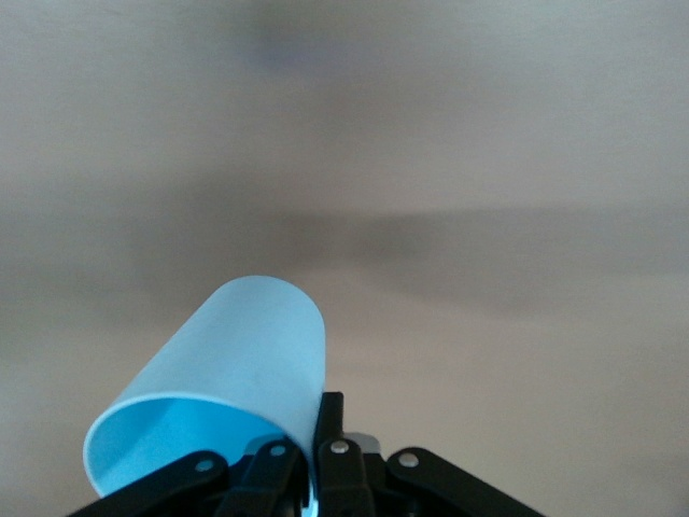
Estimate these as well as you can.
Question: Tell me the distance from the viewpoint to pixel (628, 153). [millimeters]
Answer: 207

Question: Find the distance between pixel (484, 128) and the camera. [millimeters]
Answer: 211

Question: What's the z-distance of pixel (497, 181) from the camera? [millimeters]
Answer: 224

